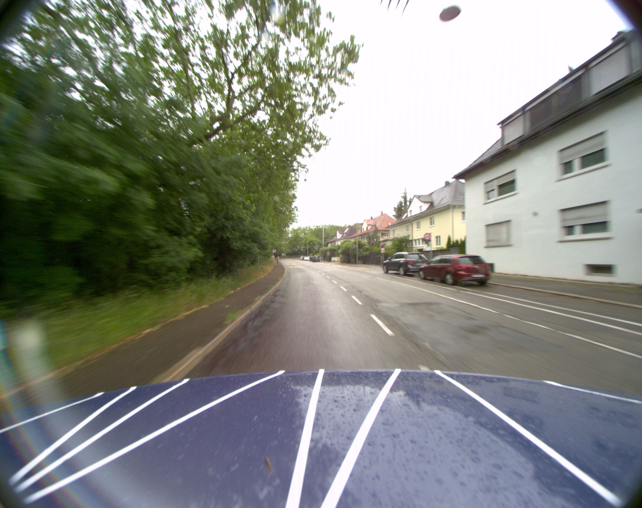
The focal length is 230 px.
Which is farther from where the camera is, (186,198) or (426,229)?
(426,229)

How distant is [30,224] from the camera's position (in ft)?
16.0

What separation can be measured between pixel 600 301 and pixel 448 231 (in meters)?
23.6

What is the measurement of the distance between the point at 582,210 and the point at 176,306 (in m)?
16.3

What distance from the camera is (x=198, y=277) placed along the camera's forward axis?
10.7 meters

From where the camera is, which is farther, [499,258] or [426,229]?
[426,229]

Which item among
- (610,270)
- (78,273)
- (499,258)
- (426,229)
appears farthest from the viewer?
(426,229)

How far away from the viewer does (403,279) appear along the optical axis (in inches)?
557

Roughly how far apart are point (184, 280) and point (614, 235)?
1717 centimetres

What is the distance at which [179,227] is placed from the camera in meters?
6.89

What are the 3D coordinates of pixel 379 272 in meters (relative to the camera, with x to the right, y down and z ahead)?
(4.91, 1.40, 19.26)

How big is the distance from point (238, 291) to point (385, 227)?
47.5m

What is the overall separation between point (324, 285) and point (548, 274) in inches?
453

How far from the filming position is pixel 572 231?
35.1 ft

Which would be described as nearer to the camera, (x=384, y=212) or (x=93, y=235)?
(x=93, y=235)

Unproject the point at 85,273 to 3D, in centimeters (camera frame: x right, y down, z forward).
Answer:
(-729, 51, 693)

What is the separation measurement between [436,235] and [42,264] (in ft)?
112

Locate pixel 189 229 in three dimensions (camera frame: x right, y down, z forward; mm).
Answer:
(-4398, -886, 7471)

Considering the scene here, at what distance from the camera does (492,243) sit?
1512cm

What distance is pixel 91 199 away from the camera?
3768 mm

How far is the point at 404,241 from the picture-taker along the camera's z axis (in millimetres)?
38028

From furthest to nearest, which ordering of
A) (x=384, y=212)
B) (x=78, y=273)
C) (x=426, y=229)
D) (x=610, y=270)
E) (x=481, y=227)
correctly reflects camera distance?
(x=384, y=212)
(x=426, y=229)
(x=481, y=227)
(x=610, y=270)
(x=78, y=273)

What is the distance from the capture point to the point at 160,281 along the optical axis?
785 cm
